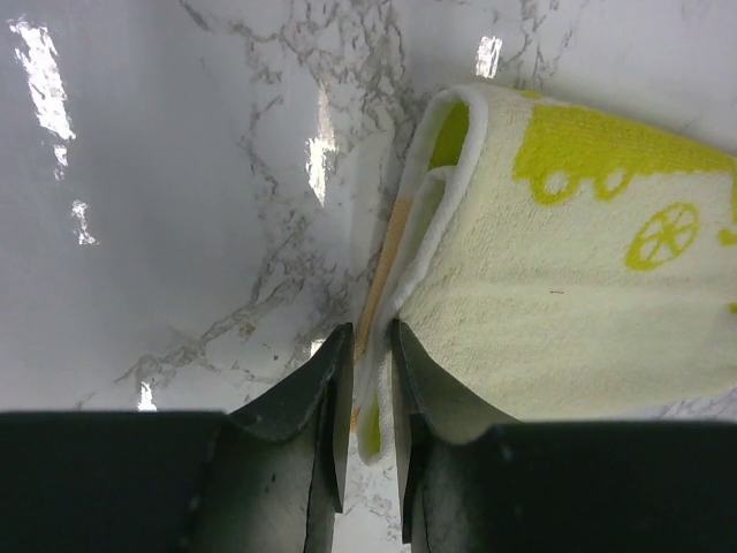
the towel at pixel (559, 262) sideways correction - 63 millimeters right.
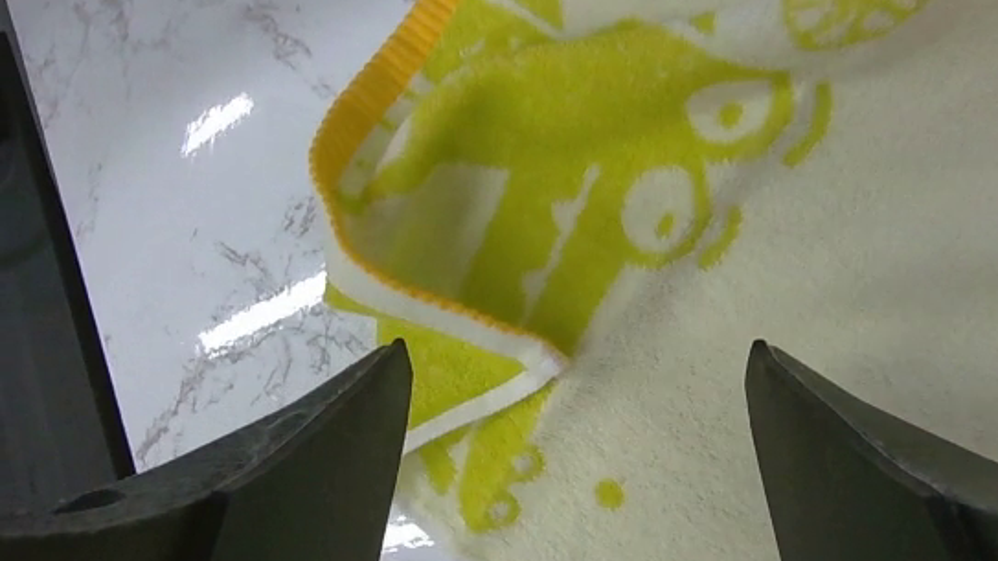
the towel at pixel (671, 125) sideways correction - 27 millimeters right.
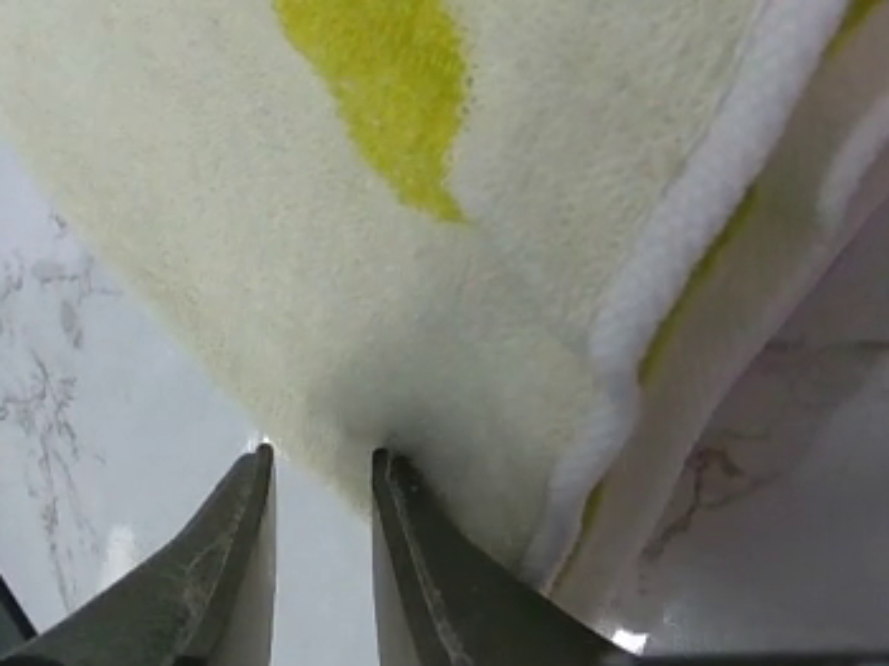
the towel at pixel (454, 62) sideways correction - 15 millimeters right.
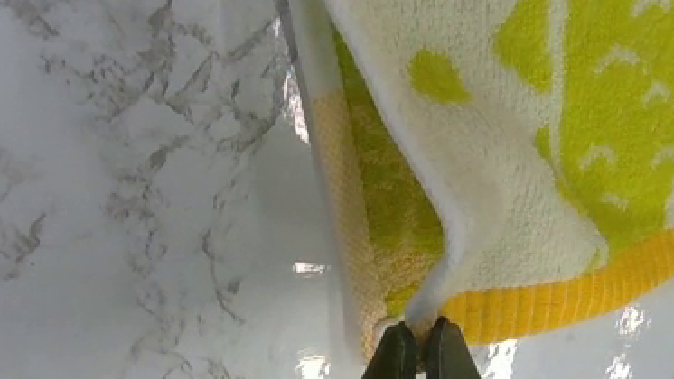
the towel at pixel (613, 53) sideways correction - 42 millimeters right.
